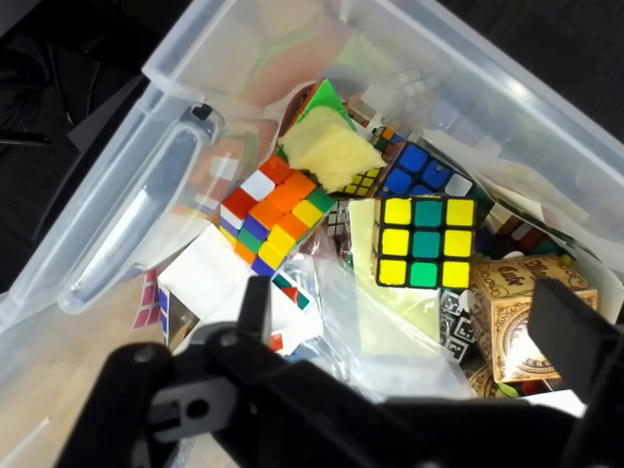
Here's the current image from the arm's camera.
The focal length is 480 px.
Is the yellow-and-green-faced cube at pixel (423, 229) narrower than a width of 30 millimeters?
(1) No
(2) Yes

1

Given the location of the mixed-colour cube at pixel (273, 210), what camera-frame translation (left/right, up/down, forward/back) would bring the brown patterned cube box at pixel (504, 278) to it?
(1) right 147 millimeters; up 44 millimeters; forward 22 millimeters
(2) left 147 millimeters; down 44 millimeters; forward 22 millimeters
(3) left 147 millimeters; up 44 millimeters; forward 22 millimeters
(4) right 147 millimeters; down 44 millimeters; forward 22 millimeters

3

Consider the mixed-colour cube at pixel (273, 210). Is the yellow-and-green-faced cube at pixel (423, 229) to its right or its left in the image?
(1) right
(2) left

1

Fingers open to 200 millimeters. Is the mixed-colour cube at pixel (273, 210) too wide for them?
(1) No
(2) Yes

1

